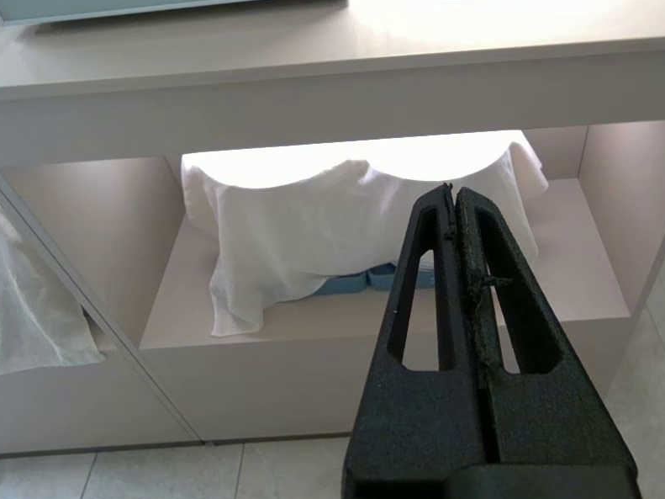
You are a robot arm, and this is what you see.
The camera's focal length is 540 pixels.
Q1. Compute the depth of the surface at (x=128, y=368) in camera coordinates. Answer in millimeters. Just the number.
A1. 996

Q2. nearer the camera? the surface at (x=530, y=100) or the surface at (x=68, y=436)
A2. surface at (x=530, y=100)

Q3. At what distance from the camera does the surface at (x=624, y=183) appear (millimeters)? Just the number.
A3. 813

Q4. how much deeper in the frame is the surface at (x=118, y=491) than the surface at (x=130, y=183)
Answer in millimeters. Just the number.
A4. 265

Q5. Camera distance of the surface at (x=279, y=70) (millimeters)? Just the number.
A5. 537

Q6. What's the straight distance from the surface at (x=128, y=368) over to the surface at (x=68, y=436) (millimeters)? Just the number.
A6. 344

